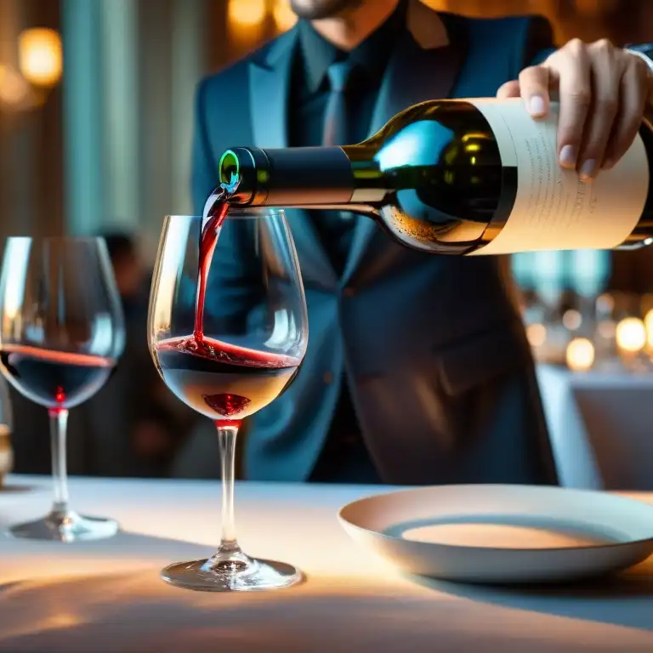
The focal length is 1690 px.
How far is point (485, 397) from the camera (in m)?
2.102
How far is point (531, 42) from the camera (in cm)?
200.2
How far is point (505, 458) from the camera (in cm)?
212.2
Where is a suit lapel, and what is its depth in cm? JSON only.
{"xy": [276, 137], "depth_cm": 201.7}
